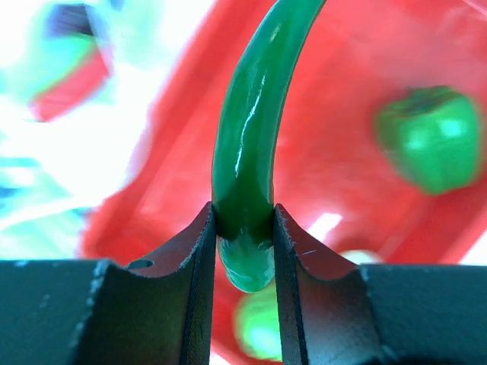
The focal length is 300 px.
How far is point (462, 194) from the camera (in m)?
0.273
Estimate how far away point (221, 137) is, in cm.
12.6
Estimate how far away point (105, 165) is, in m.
0.364
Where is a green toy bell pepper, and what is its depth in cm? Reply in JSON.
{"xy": [430, 148], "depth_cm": 26.1}
